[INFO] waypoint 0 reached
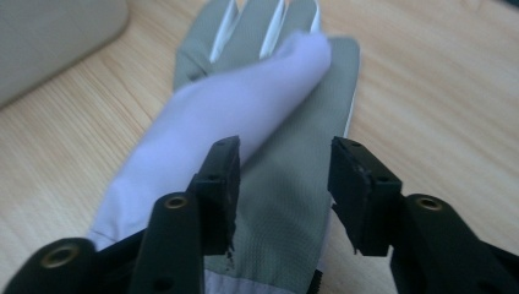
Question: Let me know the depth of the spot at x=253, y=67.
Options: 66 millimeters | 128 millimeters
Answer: 128 millimeters

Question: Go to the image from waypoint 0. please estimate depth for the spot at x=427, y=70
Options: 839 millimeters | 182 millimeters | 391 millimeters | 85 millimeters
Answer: 182 millimeters

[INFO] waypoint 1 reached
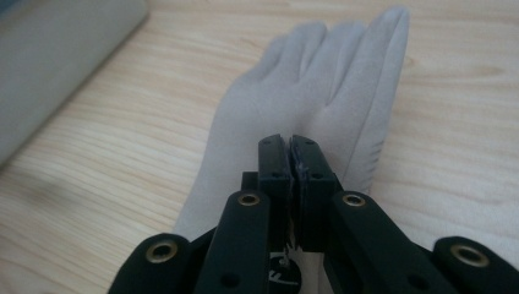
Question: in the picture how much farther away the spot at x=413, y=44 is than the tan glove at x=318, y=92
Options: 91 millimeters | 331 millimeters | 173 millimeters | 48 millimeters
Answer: 48 millimeters

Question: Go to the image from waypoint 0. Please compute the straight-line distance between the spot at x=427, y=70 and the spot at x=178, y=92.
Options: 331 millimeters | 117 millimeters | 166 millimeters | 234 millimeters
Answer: 166 millimeters

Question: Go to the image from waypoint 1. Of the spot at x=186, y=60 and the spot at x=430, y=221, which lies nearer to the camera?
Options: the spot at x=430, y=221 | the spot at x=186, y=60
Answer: the spot at x=430, y=221

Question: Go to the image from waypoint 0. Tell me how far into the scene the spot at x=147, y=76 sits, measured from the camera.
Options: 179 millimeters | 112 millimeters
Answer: 179 millimeters

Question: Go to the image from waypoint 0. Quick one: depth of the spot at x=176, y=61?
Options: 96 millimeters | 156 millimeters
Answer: 156 millimeters

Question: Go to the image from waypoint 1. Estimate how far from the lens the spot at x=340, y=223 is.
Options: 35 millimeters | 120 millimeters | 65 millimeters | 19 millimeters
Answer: 65 millimeters

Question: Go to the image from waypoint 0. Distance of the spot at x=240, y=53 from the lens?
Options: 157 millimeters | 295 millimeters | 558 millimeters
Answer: 157 millimeters

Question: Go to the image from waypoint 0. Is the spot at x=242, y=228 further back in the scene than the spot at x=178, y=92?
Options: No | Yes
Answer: No

